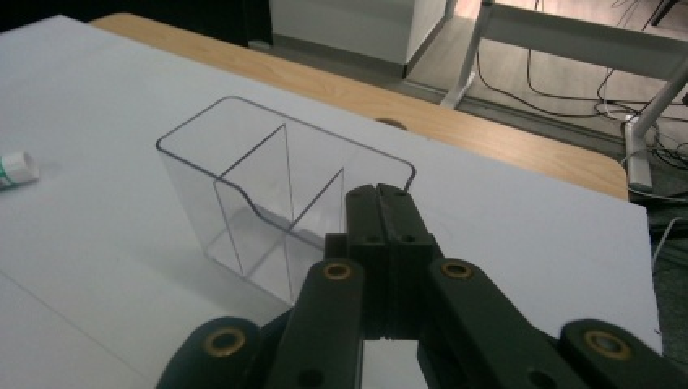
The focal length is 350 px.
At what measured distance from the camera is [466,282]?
6.7 centimetres

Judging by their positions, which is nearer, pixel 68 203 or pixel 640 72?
pixel 68 203

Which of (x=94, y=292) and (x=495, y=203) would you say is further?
(x=495, y=203)

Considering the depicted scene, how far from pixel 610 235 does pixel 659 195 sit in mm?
1351

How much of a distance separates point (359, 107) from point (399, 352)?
0.30 metres

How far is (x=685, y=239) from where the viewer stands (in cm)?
111.8

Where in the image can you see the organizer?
(245, 185)

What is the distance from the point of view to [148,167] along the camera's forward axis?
1.045 ft

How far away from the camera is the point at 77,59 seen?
452 millimetres

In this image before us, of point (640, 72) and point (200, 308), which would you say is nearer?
point (200, 308)

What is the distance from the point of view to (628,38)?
125.9cm

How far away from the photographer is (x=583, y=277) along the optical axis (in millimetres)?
258

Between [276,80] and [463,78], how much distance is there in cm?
132.0

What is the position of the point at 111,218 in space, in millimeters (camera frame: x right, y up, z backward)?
(-184, -19, -277)

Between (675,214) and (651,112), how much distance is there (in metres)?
0.48

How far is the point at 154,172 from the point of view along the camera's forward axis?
31.5 cm

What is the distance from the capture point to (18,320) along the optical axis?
0.719 ft

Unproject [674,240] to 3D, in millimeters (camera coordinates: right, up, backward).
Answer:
(1054, -150, -1116)
